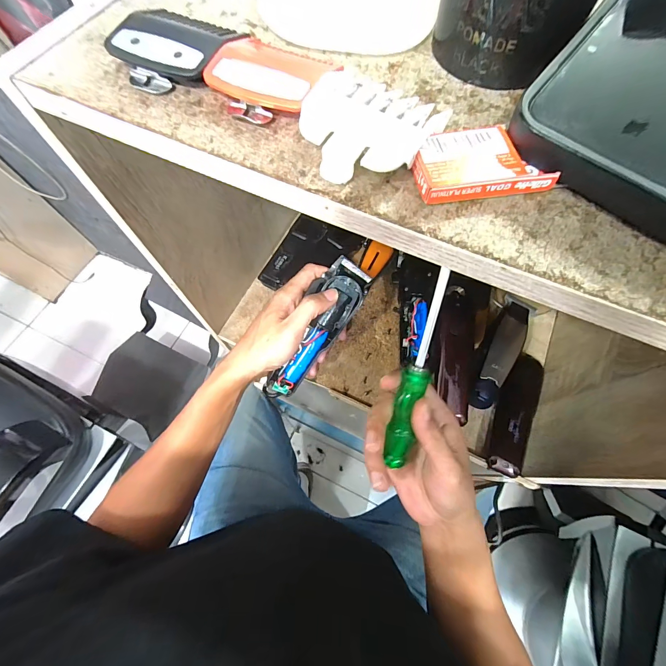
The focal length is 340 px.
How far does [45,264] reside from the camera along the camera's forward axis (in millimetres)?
1335

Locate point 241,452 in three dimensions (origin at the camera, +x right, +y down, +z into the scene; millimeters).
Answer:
(-171, 224, 628)

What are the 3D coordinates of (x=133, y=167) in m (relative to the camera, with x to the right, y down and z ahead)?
(-0.130, -0.108, 0.219)

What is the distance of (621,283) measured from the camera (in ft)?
0.361

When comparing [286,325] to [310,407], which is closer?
[286,325]

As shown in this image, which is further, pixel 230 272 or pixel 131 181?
pixel 230 272

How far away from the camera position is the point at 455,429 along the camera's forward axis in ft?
0.961

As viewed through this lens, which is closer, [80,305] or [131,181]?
[131,181]

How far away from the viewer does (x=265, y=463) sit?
639 mm

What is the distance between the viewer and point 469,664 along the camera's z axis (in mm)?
310

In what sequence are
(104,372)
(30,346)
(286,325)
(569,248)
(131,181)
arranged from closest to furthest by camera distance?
(569,248) < (131,181) < (286,325) < (104,372) < (30,346)

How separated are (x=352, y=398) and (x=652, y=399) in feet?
0.847

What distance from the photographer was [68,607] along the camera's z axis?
0.212 meters

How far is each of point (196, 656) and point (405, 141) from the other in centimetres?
27.7

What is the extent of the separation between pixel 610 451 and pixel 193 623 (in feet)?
1.023

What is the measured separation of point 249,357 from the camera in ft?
1.144

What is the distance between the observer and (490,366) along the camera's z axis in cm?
37.6

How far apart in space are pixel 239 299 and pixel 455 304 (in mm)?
266

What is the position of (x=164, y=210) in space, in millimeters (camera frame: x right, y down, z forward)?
(-130, -94, 259)

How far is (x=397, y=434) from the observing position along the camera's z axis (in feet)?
0.915

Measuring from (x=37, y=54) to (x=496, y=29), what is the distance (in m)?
0.200

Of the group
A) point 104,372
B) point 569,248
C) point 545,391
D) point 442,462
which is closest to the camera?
point 569,248

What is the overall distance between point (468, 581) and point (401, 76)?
39.6 cm
